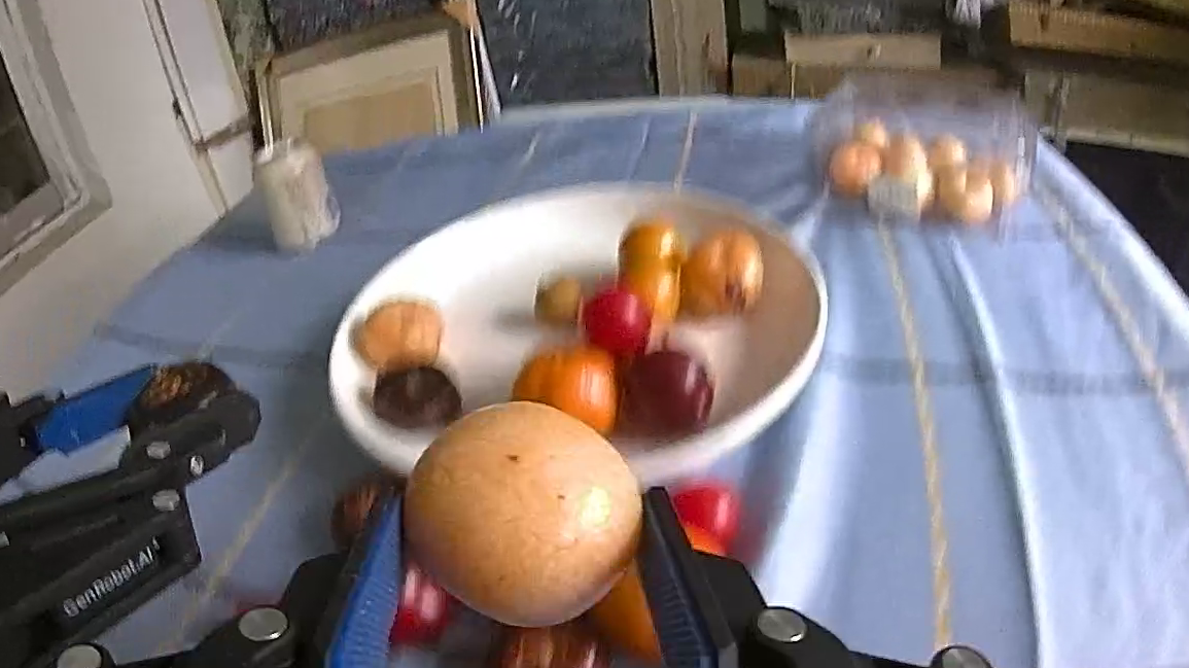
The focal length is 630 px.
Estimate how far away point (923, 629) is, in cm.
17.5
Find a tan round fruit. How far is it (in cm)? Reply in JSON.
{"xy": [520, 504], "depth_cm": 10.0}
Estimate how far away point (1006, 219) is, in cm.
35.4
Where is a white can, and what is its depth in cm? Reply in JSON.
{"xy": [303, 211], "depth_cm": 53.1}
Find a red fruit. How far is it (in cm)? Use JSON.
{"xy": [618, 318], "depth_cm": 25.6}
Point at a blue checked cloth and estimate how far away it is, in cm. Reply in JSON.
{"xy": [1035, 323], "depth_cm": 27.1}
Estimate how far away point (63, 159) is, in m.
1.169
